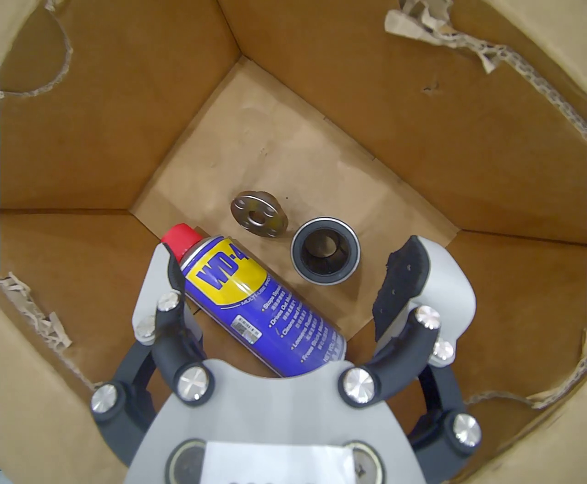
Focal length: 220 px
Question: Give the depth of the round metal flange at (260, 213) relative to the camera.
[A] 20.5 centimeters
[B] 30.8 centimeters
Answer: A

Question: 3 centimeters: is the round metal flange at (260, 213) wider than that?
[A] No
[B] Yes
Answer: B

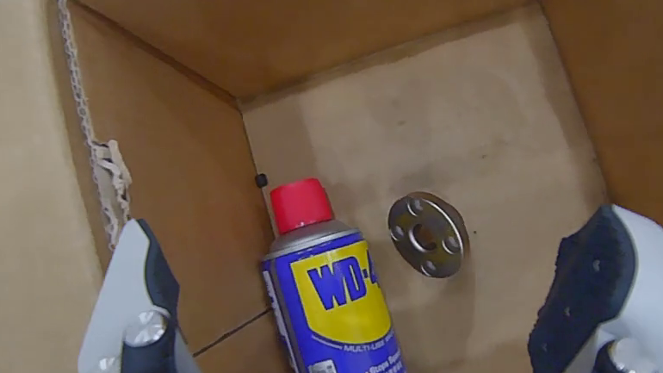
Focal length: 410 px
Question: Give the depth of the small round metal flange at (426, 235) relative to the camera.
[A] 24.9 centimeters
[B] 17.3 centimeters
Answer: A

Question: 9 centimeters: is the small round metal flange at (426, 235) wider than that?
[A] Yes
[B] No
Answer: B

